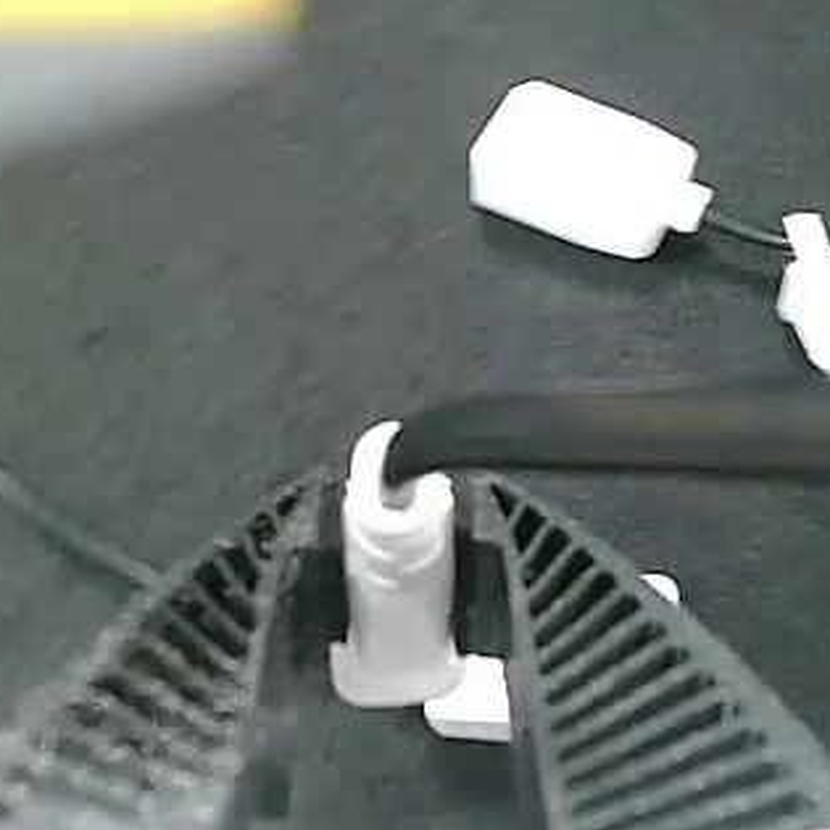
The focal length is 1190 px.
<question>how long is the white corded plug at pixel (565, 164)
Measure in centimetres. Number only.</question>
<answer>5.9</answer>
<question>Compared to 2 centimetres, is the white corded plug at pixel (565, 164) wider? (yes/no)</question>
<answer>Yes.</answer>
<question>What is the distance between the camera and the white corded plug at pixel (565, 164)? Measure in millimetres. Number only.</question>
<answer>294</answer>
